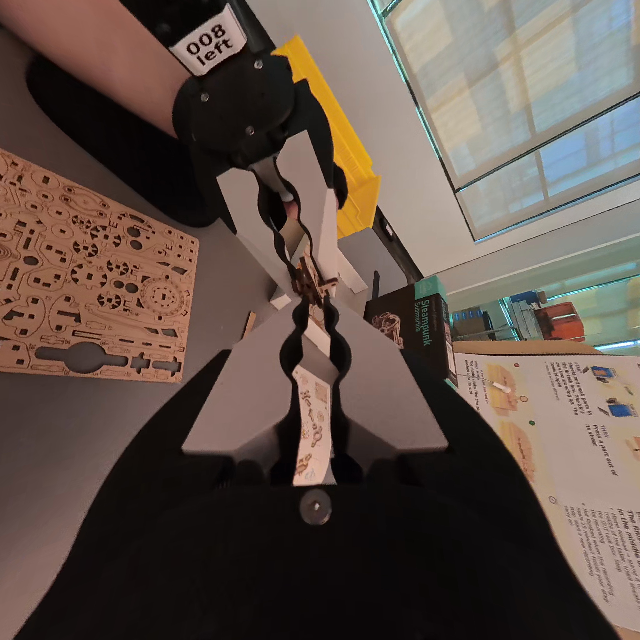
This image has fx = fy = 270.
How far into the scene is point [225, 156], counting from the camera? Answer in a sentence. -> It's about 0.17 metres away.
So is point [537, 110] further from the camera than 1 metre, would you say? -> Yes.
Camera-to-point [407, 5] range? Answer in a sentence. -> Point [407, 5] sits about 1.87 metres away.
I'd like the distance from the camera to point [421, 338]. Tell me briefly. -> 0.40 metres or so.
